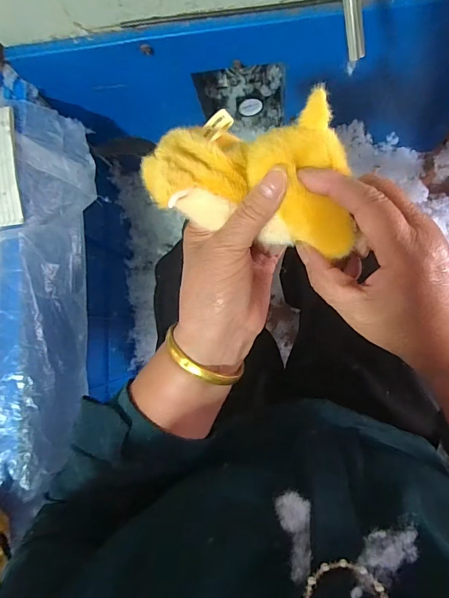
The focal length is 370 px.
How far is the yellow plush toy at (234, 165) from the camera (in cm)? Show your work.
Edge pixels: (140, 173), (351, 173)
Physical size: about 13.3 cm
Apparent size = 351 - 140 = 211 px
Distance from the camera = focal length * physical size / apparent size = 370 * 13.3 / 211 = 23.3 cm
